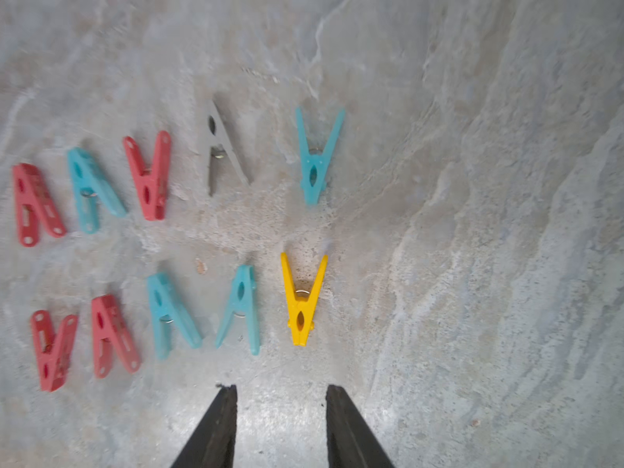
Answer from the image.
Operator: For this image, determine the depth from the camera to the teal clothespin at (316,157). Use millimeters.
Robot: The depth is 161 millimeters.
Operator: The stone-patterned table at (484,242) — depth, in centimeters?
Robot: That's 17.1 centimeters.
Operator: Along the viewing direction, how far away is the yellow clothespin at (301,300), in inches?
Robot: About 6.5 inches.
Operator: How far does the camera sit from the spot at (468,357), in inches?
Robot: Its depth is about 6.7 inches.
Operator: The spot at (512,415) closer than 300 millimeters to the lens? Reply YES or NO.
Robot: YES.
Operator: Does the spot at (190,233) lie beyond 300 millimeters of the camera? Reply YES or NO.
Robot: NO.
